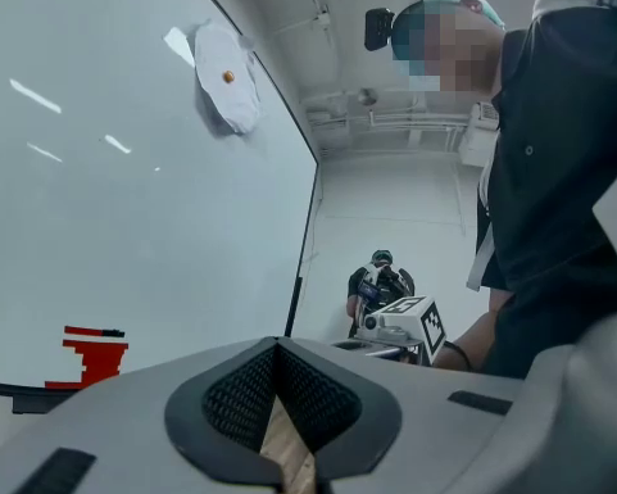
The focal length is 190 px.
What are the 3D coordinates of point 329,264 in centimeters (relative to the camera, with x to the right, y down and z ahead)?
(24.0, 20.9, 227.4)

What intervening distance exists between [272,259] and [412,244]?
197.7 centimetres

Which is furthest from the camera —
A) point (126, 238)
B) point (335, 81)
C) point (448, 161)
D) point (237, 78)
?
point (448, 161)

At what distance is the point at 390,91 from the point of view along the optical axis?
160.5 centimetres

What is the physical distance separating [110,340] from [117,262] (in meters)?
0.13

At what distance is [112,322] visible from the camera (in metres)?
0.19

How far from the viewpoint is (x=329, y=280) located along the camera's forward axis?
2.22 metres

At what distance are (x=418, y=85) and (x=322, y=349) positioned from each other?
2494 millimetres

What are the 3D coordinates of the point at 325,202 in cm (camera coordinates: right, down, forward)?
(22.8, -59.2, 254.6)

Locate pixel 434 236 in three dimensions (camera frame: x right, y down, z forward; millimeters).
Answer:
(1428, -105, 2074)

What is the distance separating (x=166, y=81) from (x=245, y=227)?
0.37 m

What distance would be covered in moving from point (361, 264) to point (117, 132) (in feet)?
7.30

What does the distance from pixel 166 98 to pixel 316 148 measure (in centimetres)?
249.2

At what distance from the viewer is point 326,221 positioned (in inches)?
96.86

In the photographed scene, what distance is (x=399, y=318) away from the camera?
22.3cm

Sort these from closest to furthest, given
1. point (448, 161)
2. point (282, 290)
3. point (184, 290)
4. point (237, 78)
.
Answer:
1. point (184, 290)
2. point (237, 78)
3. point (282, 290)
4. point (448, 161)

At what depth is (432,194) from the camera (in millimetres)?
2200

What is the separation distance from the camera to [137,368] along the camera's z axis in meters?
0.23

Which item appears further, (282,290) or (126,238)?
(282,290)

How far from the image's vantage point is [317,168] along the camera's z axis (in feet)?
3.16

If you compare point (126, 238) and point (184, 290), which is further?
point (184, 290)

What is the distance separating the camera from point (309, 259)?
234.2 centimetres

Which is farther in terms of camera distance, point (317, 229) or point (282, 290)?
point (317, 229)
